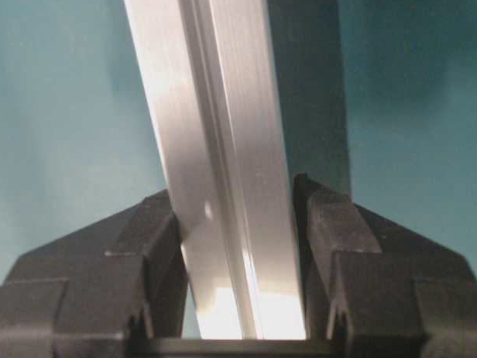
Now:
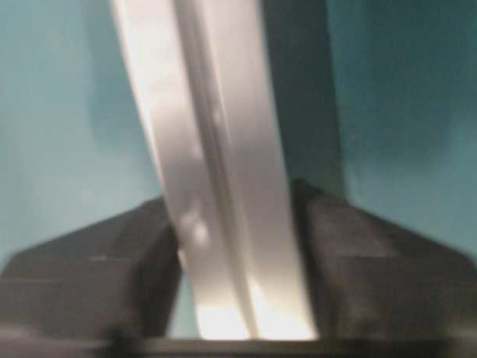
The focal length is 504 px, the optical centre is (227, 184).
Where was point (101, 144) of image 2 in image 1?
[110, 123]
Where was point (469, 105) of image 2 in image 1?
[443, 98]
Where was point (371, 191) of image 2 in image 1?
[353, 172]
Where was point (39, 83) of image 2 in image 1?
[54, 64]
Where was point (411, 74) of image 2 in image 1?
[393, 69]
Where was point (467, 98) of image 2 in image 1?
[441, 92]
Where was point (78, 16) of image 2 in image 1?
[93, 5]
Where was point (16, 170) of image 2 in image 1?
[29, 145]
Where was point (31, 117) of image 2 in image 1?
[45, 96]
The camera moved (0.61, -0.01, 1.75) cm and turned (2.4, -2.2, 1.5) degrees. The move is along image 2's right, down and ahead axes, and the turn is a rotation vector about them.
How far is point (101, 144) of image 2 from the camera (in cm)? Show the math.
Match in image 1: (110, 123)
Lens distortion: small
Without the rotation = (110, 123) rotated by (-2.4, 2.2, -1.5) degrees = (129, 148)
Disparity in x = 129 - 101 = 28 px
Pixels from centre = 129 - 227 = -98 px
Depth = (focal length · move right - pixels from centre · move ahead) / disparity = (504 · 0.61 - (-98) · 1.75) / 28 = (307.44 - (-171.5)) / 28 = 478.94 / 28 = 17.1 cm
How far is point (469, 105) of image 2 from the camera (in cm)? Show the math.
Match in image 1: (443, 98)
Lens distortion: small
Without the rotation = (443, 98) rotated by (-2.4, 2.2, -1.5) degrees = (463, 112)
Disparity in y = 112 - 105 = 7 px, too small to triangulate
Depth ≈ 15.9 cm
